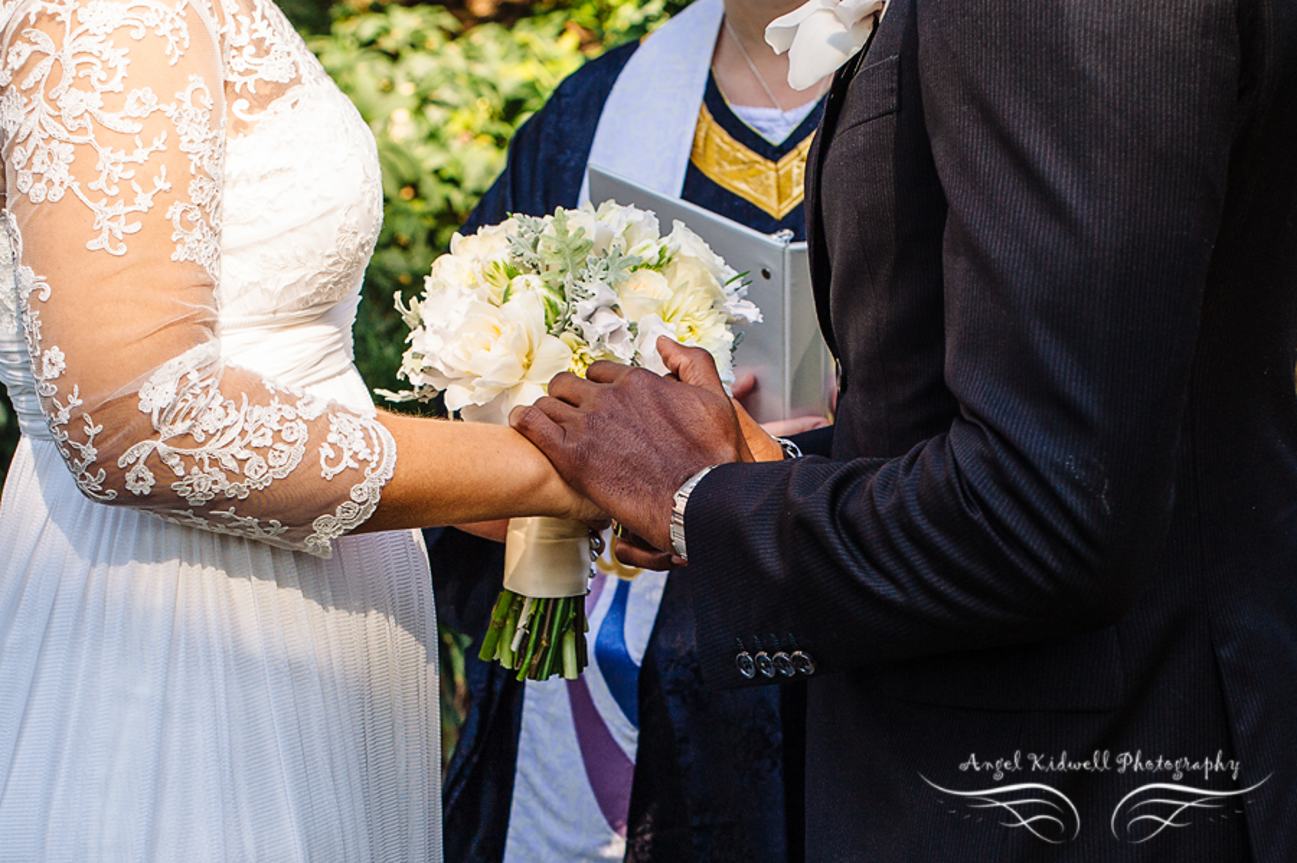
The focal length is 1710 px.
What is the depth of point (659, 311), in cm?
122.1
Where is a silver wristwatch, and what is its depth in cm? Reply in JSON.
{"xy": [680, 512], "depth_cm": 100.4}
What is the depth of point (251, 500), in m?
1.033
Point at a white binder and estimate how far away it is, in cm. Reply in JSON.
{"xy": [771, 290], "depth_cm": 136.8}
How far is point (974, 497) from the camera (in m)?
0.898
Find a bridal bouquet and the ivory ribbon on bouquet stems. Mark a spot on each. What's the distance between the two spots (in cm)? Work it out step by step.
Bridal bouquet: at (552, 332), depth ≈ 119.8 cm
Ivory ribbon on bouquet stems: at (546, 558), depth ≈ 126.1 cm
Offset across the image ≈ 16.4 cm
Depth offset = 126.1 − 119.8 = 6.3 cm
Straight-line distance = √(offset across the image² + depth offset²) = √(16.4² + 6.3²) = 17.6 cm
